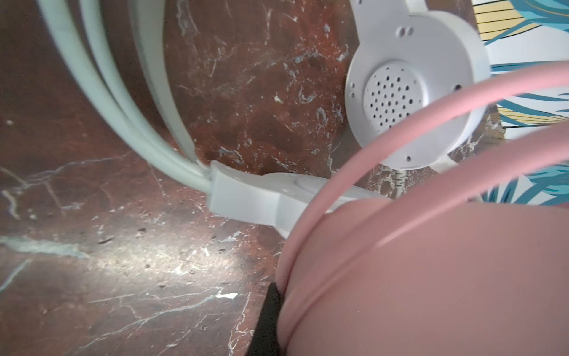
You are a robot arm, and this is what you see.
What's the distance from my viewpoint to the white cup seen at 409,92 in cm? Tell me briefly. About 13.3 centimetres from the camera.
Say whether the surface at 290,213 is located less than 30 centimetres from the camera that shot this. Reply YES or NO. YES
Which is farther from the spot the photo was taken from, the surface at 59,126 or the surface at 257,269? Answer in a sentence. My answer is the surface at 257,269.
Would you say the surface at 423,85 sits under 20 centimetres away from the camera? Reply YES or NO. YES
